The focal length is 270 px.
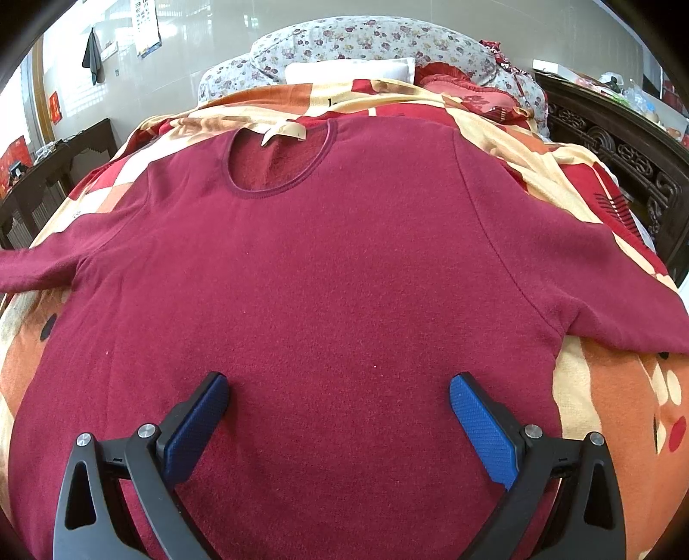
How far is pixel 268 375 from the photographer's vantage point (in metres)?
0.10

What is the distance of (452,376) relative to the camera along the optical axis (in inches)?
3.96

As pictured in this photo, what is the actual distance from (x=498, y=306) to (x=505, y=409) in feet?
0.19

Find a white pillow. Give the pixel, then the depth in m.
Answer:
(349, 69), 0.576 m

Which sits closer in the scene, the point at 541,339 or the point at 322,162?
the point at 541,339

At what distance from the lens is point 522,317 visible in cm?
10.7

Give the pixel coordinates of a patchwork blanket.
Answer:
(603, 387)

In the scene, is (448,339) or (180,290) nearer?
(448,339)

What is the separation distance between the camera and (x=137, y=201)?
0.21 metres

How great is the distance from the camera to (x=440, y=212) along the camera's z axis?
0.484 feet

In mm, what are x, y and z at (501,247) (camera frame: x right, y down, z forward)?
(94, -29, 132)

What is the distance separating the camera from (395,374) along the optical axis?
102 mm

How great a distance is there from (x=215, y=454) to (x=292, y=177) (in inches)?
7.57

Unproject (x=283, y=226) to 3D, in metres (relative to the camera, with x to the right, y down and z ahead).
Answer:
(-0.036, -0.045, 0.162)

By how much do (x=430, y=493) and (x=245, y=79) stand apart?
1082 mm

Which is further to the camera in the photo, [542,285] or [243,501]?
[542,285]

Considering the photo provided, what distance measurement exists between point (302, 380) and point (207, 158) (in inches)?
9.30

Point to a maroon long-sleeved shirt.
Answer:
(327,275)

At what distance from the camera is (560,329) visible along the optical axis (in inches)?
4.00

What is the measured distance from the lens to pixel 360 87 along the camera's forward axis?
38.5 centimetres
